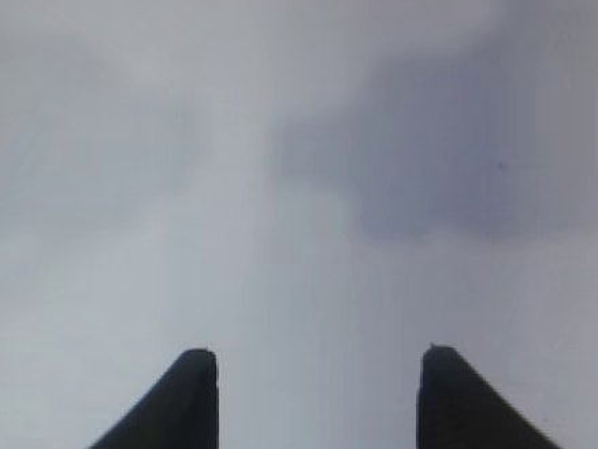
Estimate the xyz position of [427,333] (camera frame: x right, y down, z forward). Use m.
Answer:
(0.046, 0.039, 0.241)

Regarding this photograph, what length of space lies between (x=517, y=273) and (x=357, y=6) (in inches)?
4.32

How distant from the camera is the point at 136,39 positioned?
227 millimetres

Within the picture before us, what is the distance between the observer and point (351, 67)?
9.17 inches

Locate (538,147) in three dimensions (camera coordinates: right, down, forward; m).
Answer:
(0.085, -0.027, 0.239)

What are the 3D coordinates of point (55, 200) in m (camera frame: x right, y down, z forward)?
(-0.082, -0.008, 0.229)

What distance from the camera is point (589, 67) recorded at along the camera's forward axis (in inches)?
9.38

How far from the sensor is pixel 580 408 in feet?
0.81

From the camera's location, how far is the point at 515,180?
0.24 meters

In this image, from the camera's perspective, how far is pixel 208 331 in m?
0.23

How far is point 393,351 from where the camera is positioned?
24.0cm

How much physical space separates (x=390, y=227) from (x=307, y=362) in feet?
0.18

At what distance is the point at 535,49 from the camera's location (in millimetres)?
237

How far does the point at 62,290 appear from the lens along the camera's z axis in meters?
0.23

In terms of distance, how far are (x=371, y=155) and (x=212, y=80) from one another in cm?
6.1

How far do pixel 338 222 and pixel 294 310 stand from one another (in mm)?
35

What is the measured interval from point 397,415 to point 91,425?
107 mm

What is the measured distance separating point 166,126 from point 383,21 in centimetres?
8.3
